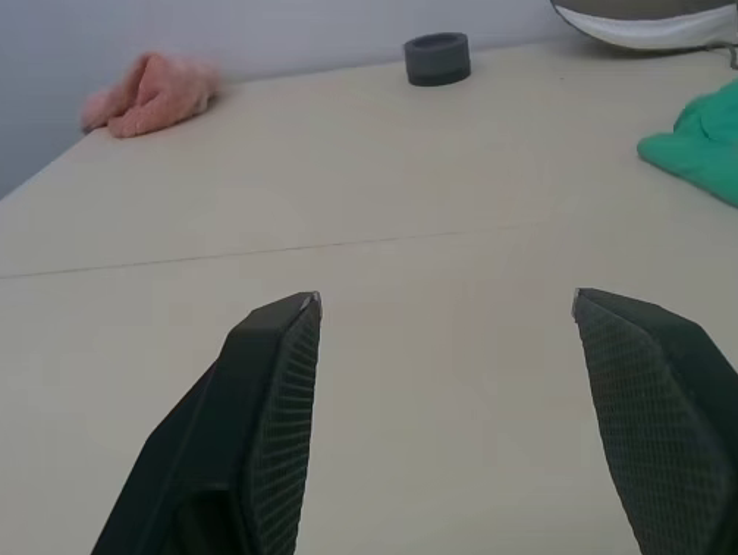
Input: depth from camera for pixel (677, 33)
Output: 48.0 centimeters.
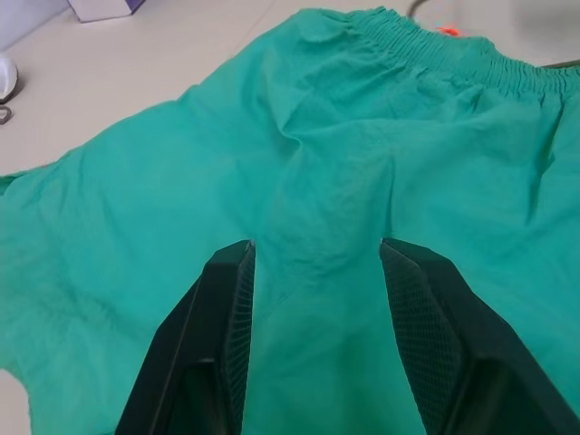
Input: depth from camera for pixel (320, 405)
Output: 13.2 centimeters.
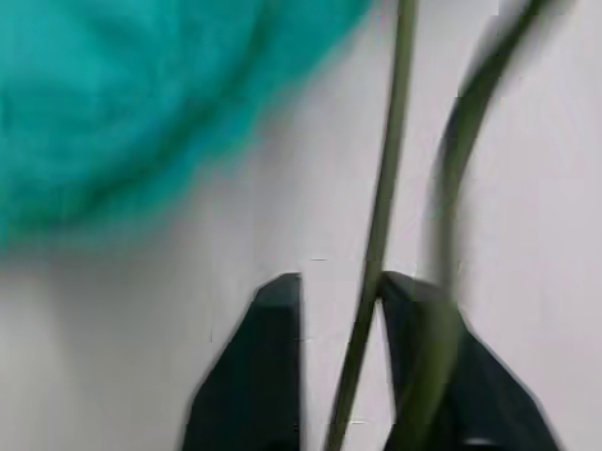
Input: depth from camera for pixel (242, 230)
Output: 15.9 centimeters.
